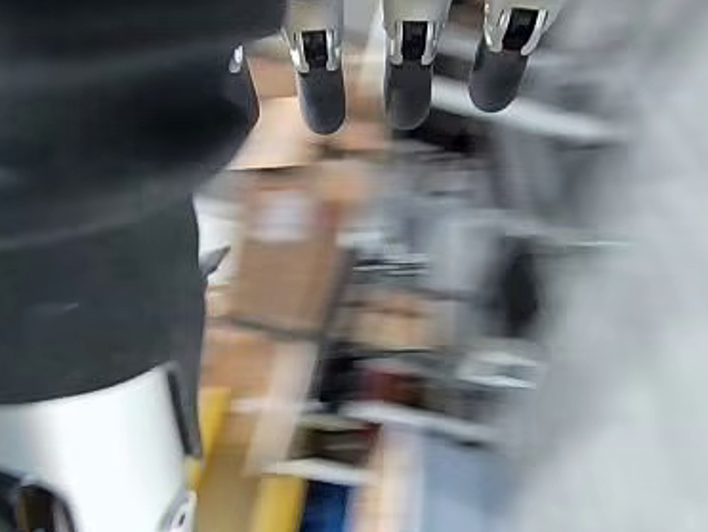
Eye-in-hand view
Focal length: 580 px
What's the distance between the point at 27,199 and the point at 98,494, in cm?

6.9

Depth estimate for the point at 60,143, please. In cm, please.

6.1

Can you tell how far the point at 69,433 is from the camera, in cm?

9.8

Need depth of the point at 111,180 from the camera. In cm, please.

6.7

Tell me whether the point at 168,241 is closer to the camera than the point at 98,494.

Yep.

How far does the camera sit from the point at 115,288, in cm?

8.4

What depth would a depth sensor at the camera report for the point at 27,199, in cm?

6.4

